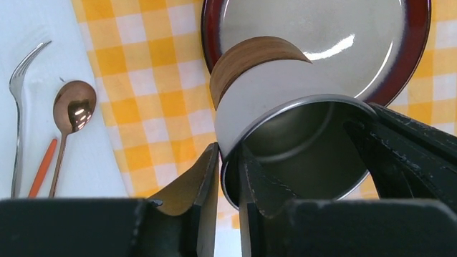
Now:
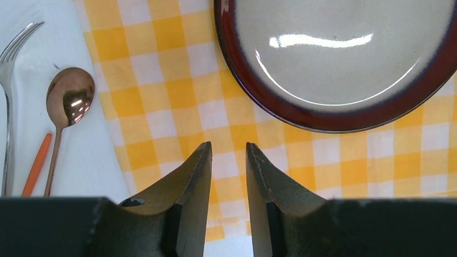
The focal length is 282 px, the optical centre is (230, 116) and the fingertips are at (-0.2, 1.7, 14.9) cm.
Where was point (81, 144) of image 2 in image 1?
[83, 148]
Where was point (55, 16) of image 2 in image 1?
[61, 35]
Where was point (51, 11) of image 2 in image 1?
[58, 31]
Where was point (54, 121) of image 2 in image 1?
[59, 127]
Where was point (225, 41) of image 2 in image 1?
[211, 59]
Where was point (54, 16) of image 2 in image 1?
[60, 35]
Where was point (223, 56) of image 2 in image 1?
[209, 72]
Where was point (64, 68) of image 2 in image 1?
[69, 81]
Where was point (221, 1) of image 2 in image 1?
[208, 25]
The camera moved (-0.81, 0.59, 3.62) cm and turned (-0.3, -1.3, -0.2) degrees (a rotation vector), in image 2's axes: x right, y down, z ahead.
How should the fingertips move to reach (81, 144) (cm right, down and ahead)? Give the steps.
Match in image 1: (83, 148)
Lens distortion: small
Without the rotation = (83, 148) rotated by (0.3, 1.3, 0.2) degrees = (91, 146)
Parallax in x = 91 − 81 = 10 px
Pixels from centre = 91 − 230 = -139 px
Depth = (focal length × move right − pixels from centre × move ahead) ÷ parallax = (282 × (-0.81) − (-139) × 3.62) ÷ 10 = (-228.42 − (-503.18)) ÷ 10 = 274.76 ÷ 10 = 27.5 cm
Right of the camera ≈ -14.7 cm
Down from the camera ≈ 2.7 cm
From the fingertips = (right, down, depth) − fingertips = (-14.7, 2.7, 27.5) − (-0.2, 1.7, 14.9) = (-14.5, 1.0, 12.6) cm
Would closing now pinch that exact spot? no
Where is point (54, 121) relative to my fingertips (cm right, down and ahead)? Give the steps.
Match in image 1: (59, 127)
Lens distortion: small
Without the rotation = (59, 127) rotated by (0.3, 1.3, 0.2) degrees = (68, 125)
Parallax in x = 68 − 54 = 14 px
Pixels from centre = 68 − 230 = -162 px
Depth = (focal length × move right − pixels from centre × move ahead) ÷ parallax = (282 × (-0.81) − (-162) × 3.62) ÷ 14 = (-228.42 − (-586.44)) ÷ 14 = 358.02 ÷ 14 = 25.6 cm
Right of the camera ≈ -16.2 cm
Down from the camera ≈ 0.5 cm
From the fingertips = (right, down, depth) − fingertips = (-16.2, 0.5, 25.6) − (-0.2, 1.7, 14.9) = (-16.0, -1.2, 10.7) cm
Would closing now pinch that exact spot? no
